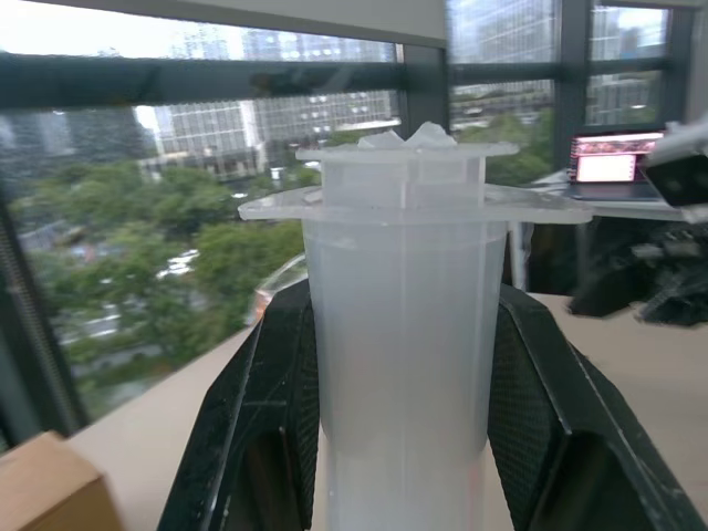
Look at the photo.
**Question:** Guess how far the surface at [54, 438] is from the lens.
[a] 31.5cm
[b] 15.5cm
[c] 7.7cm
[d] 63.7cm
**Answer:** [a] 31.5cm

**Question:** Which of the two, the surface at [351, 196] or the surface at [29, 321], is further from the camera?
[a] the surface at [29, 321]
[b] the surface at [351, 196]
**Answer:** [a] the surface at [29, 321]

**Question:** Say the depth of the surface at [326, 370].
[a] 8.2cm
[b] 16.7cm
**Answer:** [a] 8.2cm

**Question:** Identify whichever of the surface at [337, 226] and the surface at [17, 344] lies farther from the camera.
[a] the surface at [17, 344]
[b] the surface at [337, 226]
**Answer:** [a] the surface at [17, 344]

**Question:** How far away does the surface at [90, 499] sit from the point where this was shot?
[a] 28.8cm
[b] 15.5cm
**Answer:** [a] 28.8cm

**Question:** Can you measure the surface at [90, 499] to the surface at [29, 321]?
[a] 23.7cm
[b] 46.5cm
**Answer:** [b] 46.5cm

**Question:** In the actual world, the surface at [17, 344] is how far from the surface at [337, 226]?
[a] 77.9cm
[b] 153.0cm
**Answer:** [a] 77.9cm

